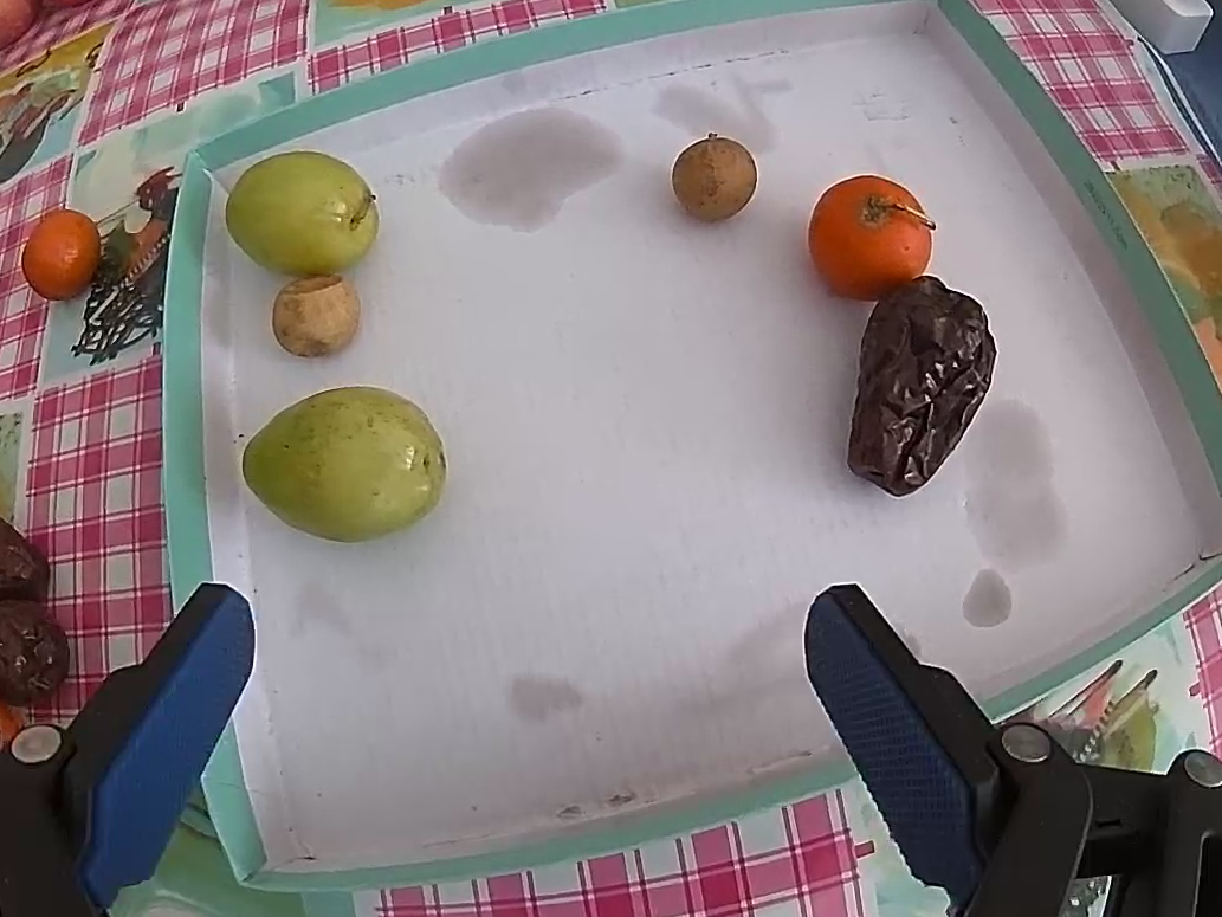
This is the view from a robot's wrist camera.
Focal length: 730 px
Which side of the image centre is crowded by the small brown fruit seen at (314,312), right or left? left
If the picture were gradually cropped from its left side, which of the round brown fruit seen at (715,174) or the green fruit seen at (353,463) would survive longer? the round brown fruit
To push the round brown fruit seen at (715,174) closer to the small brown fruit seen at (314,312), which way in the camera image should the gripper shove it, right or left? left
